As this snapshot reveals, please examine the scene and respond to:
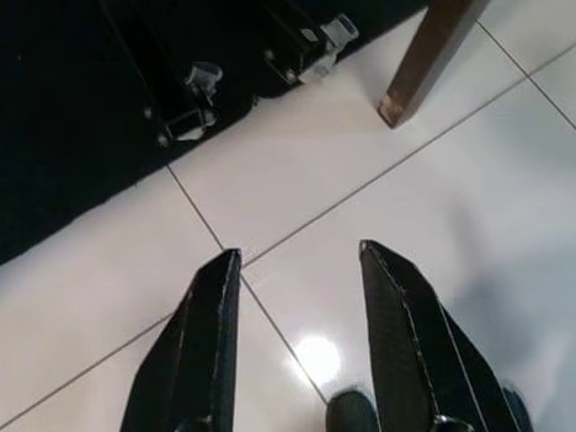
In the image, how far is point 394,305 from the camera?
0.091 metres

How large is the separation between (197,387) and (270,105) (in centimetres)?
75.0

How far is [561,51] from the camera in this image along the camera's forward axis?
85.2cm

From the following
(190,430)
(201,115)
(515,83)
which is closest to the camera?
(190,430)

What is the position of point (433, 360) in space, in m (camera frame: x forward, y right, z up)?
(0.077, 0.022, -0.022)

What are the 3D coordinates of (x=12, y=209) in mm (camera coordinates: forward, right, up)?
(670, -385, 9)

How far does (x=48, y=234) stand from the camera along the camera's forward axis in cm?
70.9

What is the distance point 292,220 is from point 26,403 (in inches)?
17.66

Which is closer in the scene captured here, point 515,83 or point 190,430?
point 190,430

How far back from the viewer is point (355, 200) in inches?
29.94

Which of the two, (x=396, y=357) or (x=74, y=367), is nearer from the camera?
(x=396, y=357)

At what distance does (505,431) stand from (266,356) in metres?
0.652

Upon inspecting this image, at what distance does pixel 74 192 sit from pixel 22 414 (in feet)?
1.017

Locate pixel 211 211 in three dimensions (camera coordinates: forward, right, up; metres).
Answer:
(0.741, -0.116, 0.009)

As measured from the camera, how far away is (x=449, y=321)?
84 millimetres

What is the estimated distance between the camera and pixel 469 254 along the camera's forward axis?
76.0 cm

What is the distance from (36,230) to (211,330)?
2.336 feet

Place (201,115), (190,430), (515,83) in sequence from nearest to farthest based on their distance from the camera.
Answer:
(190,430), (201,115), (515,83)

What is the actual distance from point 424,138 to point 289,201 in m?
0.241

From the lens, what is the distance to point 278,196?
29.70 inches

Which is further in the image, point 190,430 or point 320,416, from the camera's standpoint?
point 320,416

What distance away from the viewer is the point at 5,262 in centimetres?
69.8

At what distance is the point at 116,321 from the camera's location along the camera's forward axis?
2.273ft
